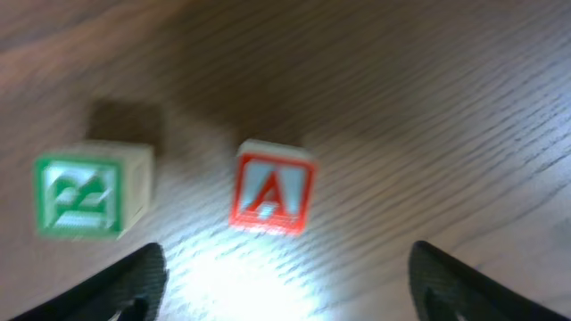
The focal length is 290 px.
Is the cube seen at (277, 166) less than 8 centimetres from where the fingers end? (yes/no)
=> Yes.
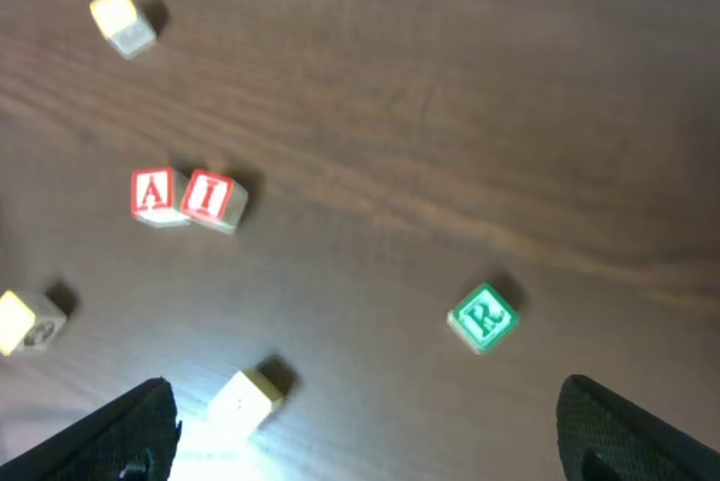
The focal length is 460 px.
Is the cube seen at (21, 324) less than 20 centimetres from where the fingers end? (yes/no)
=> No.
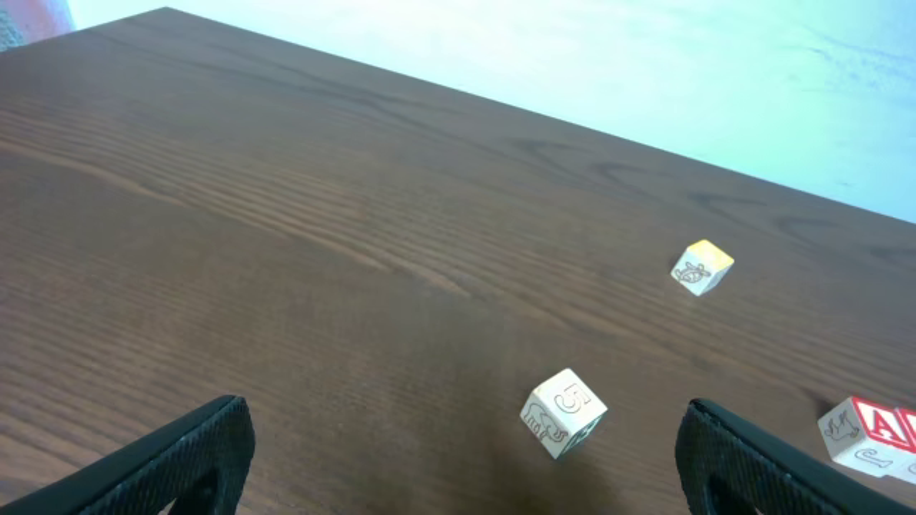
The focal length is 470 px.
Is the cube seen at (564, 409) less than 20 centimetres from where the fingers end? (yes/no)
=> Yes.
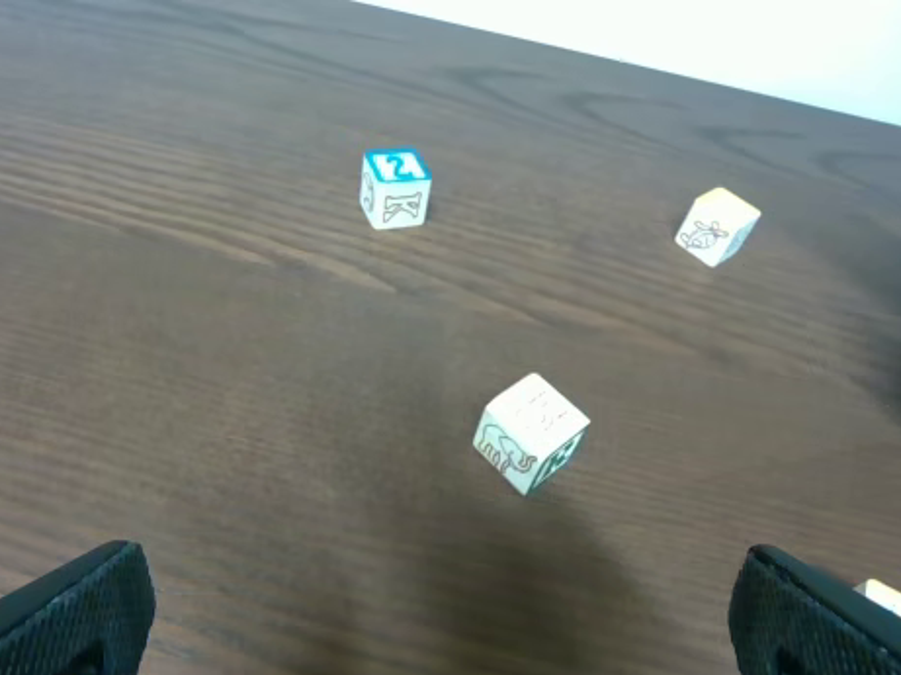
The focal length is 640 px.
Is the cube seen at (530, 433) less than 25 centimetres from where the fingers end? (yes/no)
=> Yes.
